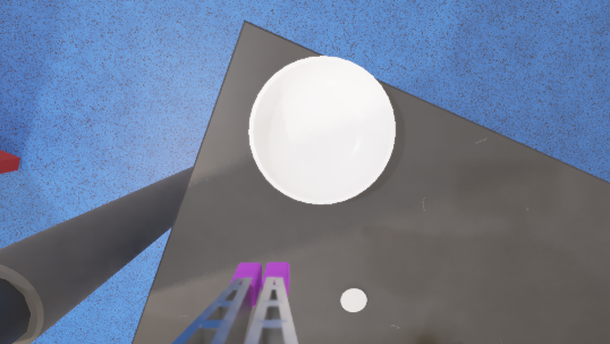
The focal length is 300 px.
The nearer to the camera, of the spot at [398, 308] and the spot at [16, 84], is the spot at [398, 308].
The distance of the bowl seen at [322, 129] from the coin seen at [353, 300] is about 161 mm.
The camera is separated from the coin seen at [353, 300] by 280 mm.
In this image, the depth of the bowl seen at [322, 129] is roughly 250 mm.
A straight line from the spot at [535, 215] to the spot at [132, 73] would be 976 mm long.
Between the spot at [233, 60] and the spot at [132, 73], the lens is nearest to the spot at [233, 60].
